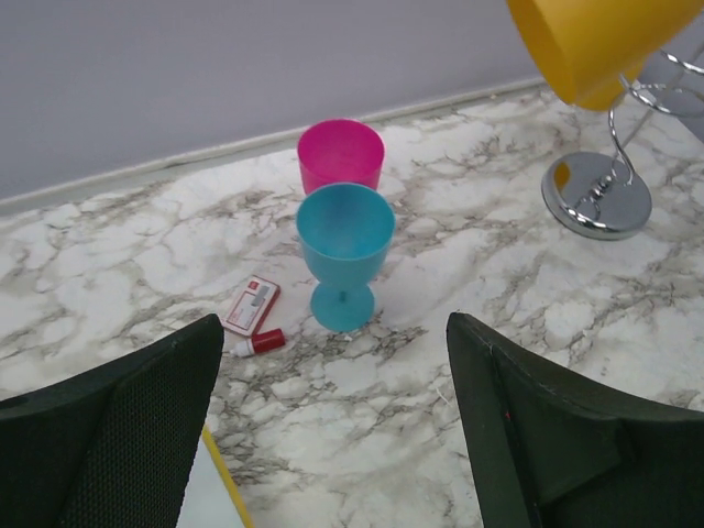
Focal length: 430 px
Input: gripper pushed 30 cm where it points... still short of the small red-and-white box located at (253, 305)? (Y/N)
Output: N
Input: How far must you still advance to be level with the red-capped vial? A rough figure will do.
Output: approx. 16 cm
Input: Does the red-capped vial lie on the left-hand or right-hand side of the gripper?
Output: left
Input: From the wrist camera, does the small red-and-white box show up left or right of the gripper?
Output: left
